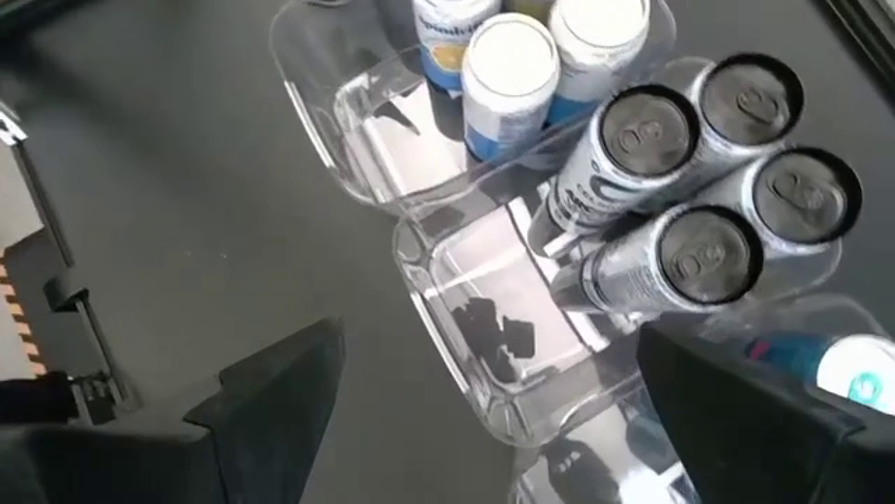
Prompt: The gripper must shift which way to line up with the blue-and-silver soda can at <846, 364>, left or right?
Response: right

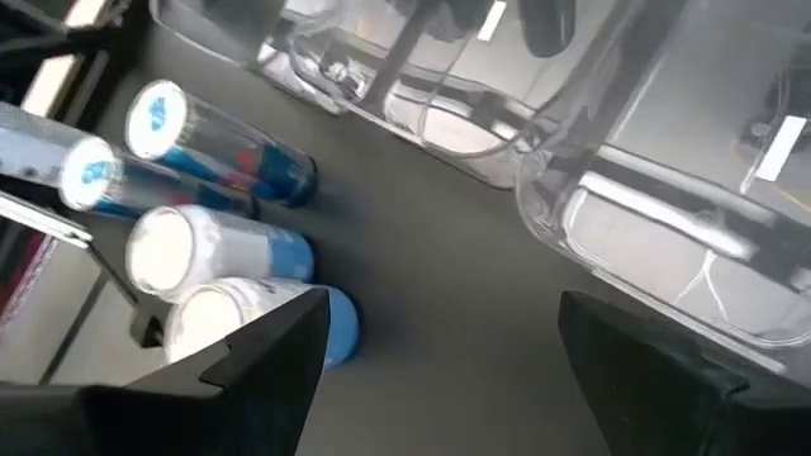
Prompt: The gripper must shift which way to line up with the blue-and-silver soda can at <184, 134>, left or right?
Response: left

